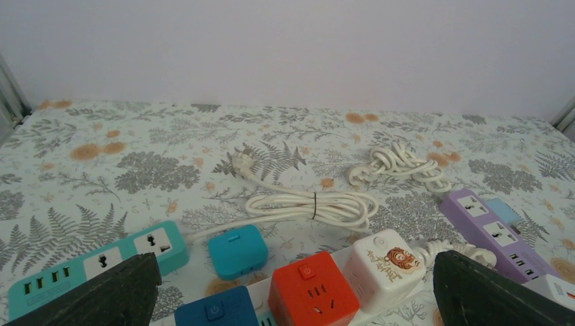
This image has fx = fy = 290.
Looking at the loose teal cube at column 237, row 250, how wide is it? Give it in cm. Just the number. 6.5
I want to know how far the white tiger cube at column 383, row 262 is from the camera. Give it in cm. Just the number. 27.7
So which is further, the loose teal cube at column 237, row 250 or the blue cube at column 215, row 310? loose teal cube
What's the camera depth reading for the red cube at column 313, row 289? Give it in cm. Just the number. 25.1
